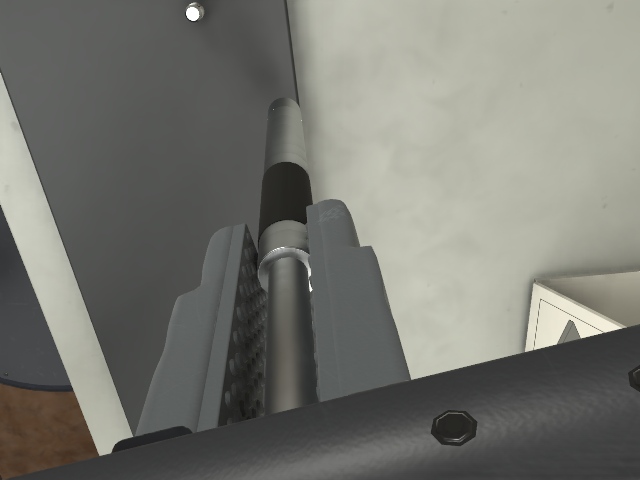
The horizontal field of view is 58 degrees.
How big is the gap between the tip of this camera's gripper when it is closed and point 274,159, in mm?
53

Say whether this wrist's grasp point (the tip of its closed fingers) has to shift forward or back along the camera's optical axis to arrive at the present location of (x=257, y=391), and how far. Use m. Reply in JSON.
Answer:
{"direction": "back", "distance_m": 0.039}

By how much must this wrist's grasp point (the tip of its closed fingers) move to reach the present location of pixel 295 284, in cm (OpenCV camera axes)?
(0.3, 0.9, -2.4)

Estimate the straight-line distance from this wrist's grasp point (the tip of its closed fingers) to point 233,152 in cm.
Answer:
17.4

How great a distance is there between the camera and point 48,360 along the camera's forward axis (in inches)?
43.23

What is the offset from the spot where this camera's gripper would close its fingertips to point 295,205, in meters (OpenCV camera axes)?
(0.002, -0.011, 0.007)

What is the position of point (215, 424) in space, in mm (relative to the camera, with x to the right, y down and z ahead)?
(-16, 29, 89)

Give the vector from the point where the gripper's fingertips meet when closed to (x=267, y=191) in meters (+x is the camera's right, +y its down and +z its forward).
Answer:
(-0.007, -0.016, 0.021)

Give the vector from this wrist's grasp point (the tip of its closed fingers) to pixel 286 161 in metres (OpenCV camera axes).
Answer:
(-0.002, -0.028, 0.039)

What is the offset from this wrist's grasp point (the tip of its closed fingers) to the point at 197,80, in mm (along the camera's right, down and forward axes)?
(-55, -85, 143)

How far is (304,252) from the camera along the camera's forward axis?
0.142m

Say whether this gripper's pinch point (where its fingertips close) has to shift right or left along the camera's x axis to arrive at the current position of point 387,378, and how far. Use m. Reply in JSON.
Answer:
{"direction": "right", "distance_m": 0.019}

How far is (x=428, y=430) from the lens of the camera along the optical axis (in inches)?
2.37

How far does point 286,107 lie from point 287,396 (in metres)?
0.181

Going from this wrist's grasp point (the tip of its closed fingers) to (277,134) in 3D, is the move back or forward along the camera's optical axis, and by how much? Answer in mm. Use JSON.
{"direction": "forward", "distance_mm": 68}

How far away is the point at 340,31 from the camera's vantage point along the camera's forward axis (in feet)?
1.005

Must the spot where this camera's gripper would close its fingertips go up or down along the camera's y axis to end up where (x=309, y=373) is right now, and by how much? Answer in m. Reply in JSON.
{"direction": "down", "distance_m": 0.023}

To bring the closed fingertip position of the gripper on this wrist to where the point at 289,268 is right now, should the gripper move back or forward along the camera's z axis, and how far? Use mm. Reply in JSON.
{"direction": "back", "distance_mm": 18}
